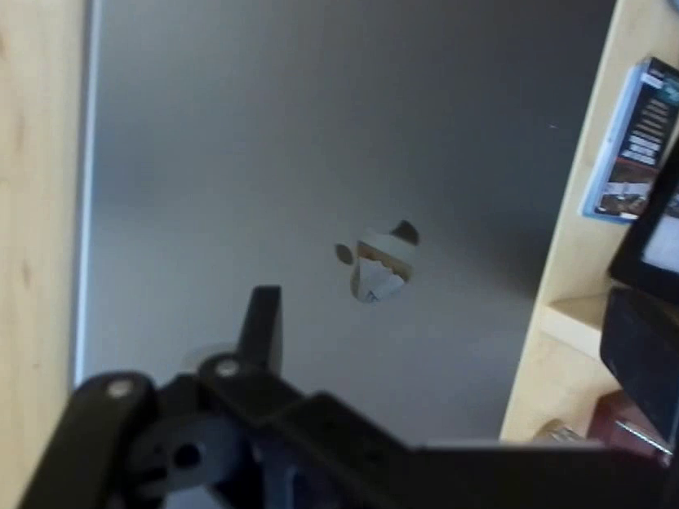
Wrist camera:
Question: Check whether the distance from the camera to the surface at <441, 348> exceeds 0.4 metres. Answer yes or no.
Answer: No.

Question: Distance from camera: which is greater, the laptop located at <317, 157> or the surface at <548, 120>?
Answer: The more distant is the surface at <548, 120>.

